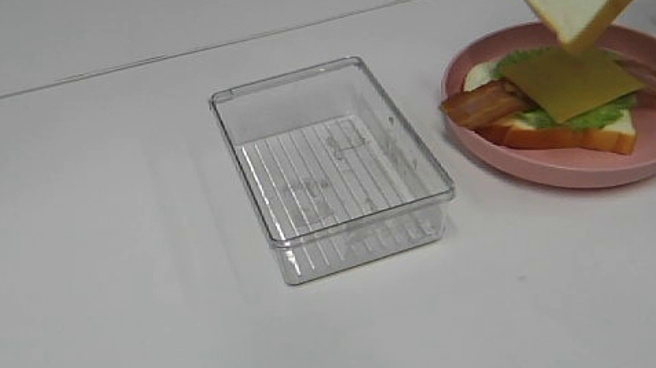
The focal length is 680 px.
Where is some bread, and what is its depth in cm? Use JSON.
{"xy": [575, 11], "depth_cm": 45.2}
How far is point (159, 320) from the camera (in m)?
0.463
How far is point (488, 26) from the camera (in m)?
0.683
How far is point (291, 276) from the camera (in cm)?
47.7
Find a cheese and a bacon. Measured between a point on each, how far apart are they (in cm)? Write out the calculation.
Cheese: pixel (569, 84), depth ≈ 54.5 cm
Bacon: pixel (484, 105), depth ≈ 53.5 cm
Offset across the image ≈ 7.2 cm
Depth offset = 54.5 − 53.5 = 1.0 cm
Straight-line distance = √(offset across the image² + depth offset²) = √(7.2² + 1.0²) = 7.3 cm
